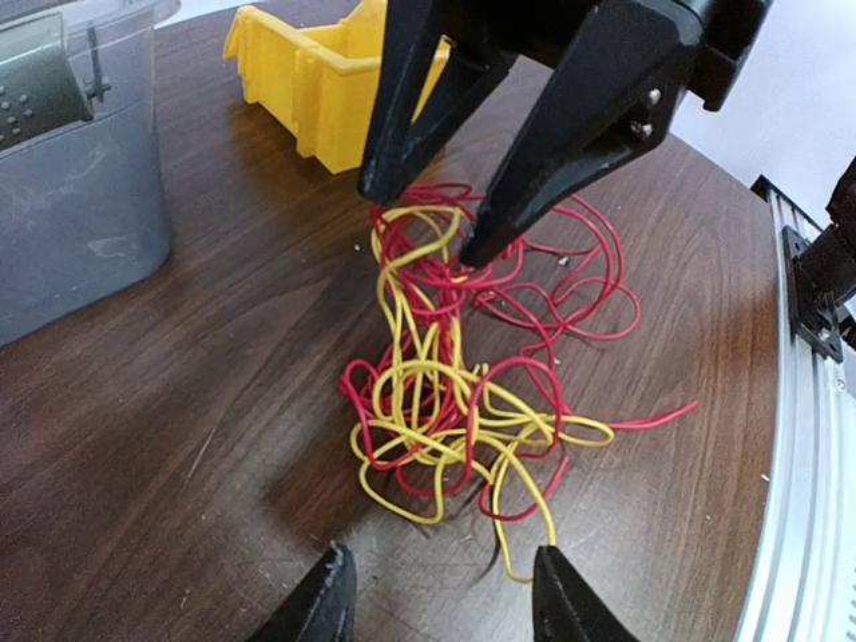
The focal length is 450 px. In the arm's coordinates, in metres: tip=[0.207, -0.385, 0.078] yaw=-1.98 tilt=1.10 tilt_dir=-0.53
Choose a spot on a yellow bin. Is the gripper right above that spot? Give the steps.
Yellow bin: pixel (313, 76)
Spot straight below the gripper: (402, 591)
Offset right in the picture ~ -0.077 m
Offset up in the picture ~ 0.229 m
Picture right, in the arm's axes = (cos(yaw), sin(yaw)) = (cos(-1.98), sin(-1.98)) = (-0.398, -0.917)
Picture up, in the arm's axes = (-sin(yaw), cos(yaw)) = (0.917, -0.398)
Move = offset right * picture right + offset up * picture up = -0.077 * (-0.398, -0.917) + 0.229 * (0.917, -0.398) = (0.241, -0.021) m
Target = tip + move = (0.207, -0.385) + (0.241, -0.021) = (0.448, -0.406) m
Length of the move = sqrt(0.241**2 + (-0.021)**2) = 0.242 m
Lined up (within 0.02 m)? 0.242 >= 0.02, so no
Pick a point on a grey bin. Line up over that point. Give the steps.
Grey bin: pixel (84, 226)
Spot straight below the gripper: (402, 591)
Offset right in the picture ~ -0.146 m
Offset up in the picture ~ 0.103 m
Picture right, in the arm's axes = (cos(yaw), sin(yaw)) = (cos(-1.98), sin(-1.98)) = (-0.398, -0.917)
Picture up, in the arm's axes = (-sin(yaw), cos(yaw)) = (0.917, -0.398)
Move = offset right * picture right + offset up * picture up = -0.146 * (-0.398, -0.917) + 0.103 * (0.917, -0.398) = (0.153, 0.093) m
Target = tip + move = (0.207, -0.385) + (0.153, 0.093) = (0.360, -0.292) m
Length of the move = sqrt(0.153**2 + 0.093**2) = 0.179 m
Lined up already (within 0.02 m)? 0.179 >= 0.02, so no
